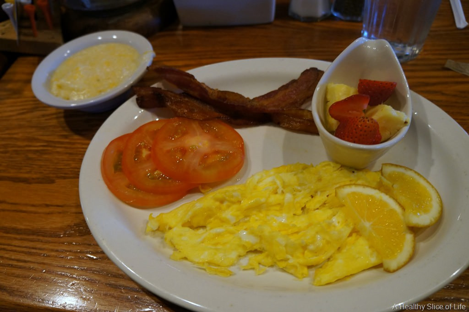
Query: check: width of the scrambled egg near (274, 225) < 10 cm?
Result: yes
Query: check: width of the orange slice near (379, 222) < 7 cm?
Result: yes
